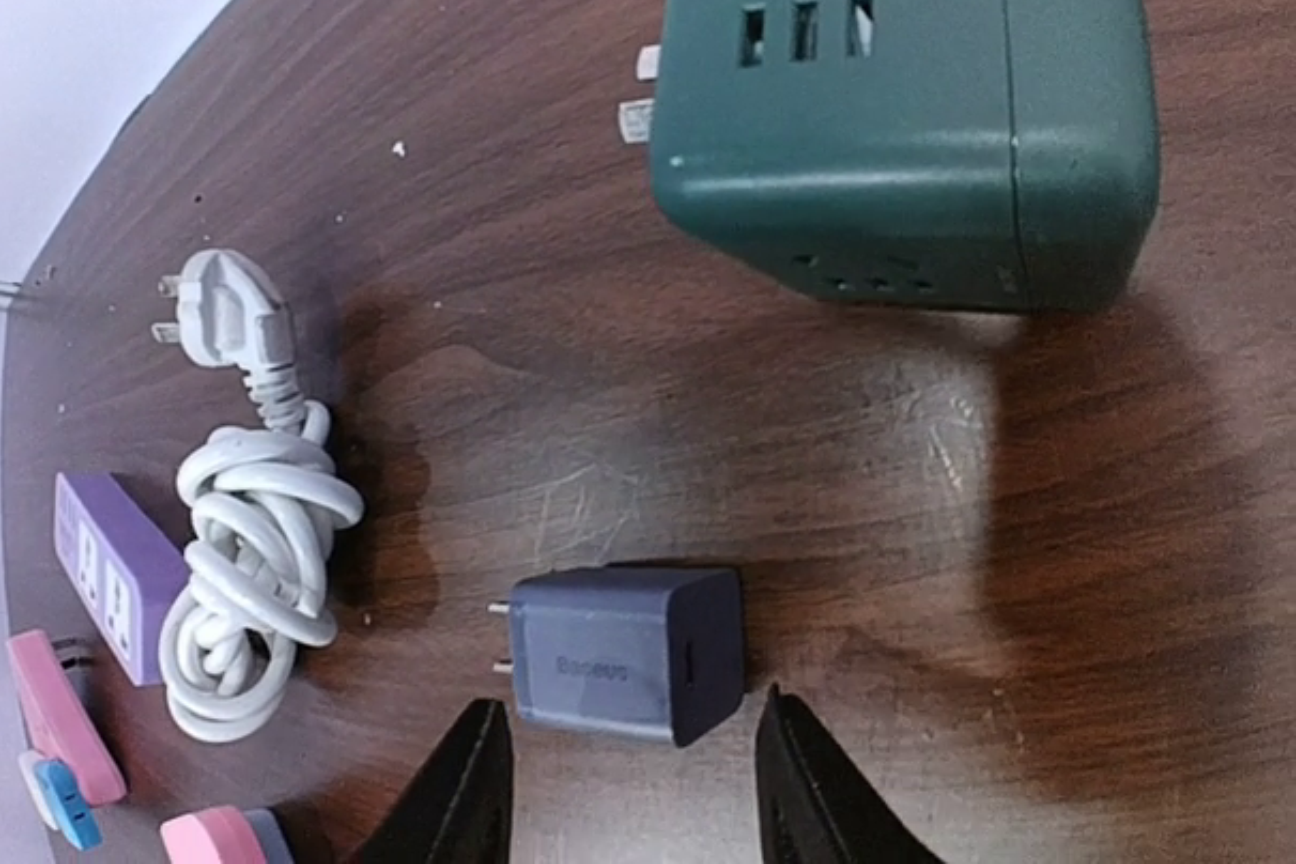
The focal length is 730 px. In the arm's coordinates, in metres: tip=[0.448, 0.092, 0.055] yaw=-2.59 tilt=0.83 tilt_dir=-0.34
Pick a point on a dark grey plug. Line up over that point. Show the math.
Dark grey plug: pixel (627, 651)
Where the gripper would land: (689, 707)
Offset right in the image ~ -0.009 m
Offset up in the image ~ 0.010 m
Image right, in the arm's axes = (cos(yaw), sin(yaw)) = (cos(-2.59), sin(-2.59)) = (-0.852, -0.524)
Image up, in the arm's axes = (-sin(yaw), cos(yaw)) = (0.524, -0.852)
Move = offset right * image right + offset up * image up = -0.009 * (-0.852, -0.524) + 0.010 * (0.524, -0.852) = (0.013, -0.004) m
Goal = tip + move = (0.448, 0.092) + (0.013, -0.004) = (0.461, 0.088) m
Length of the move = sqrt(0.013**2 + (-0.004)**2) = 0.014 m
Lined up before moving (within 0.02 m)? 0.014 < 0.02, so yes
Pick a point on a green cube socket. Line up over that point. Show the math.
Green cube socket: pixel (907, 116)
Where the gripper would land: (689, 707)
Offset right in the image ~ 0.047 m
Offset up in the image ~ 0.070 m
Image right, in the arm's axes = (cos(yaw), sin(yaw)) = (cos(-2.59), sin(-2.59)) = (-0.852, -0.524)
Image up, in the arm's axes = (-sin(yaw), cos(yaw)) = (0.524, -0.852)
Move = offset right * image right + offset up * image up = 0.047 * (-0.852, -0.524) + 0.070 * (0.524, -0.852) = (-0.003, -0.084) m
Goal = tip + move = (0.448, 0.092) + (-0.003, -0.084) = (0.445, 0.008) m
Length of the move = sqrt((-0.003)**2 + (-0.084)**2) = 0.084 m
Lined up before moving (within 0.02 m)? 0.084 >= 0.02, so no
